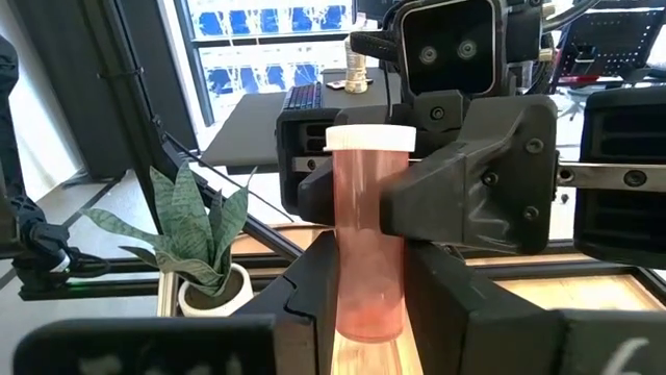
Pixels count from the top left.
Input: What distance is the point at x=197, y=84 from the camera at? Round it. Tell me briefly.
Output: The point at x=197, y=84 sits about 139 inches away.
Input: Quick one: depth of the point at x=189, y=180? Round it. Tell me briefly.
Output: 17 inches, roughly.
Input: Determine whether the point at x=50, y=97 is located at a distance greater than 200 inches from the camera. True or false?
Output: False.
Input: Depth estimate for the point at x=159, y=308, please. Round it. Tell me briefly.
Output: Depth: 19 inches.
